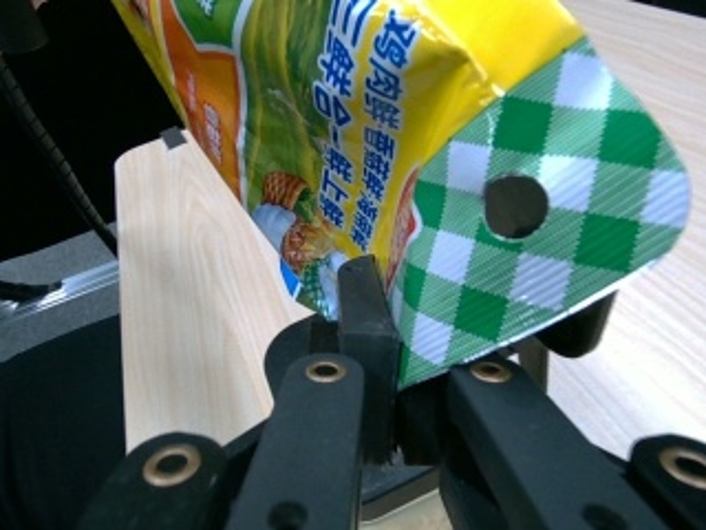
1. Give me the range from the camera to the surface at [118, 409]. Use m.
About 0.364 metres from the camera.
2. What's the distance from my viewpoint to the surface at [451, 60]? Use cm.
7.3 centimetres.
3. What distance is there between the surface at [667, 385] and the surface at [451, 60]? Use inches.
They're about 8.7 inches apart.
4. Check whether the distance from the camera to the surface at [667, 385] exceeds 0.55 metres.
no
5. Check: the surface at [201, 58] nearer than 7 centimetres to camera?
no
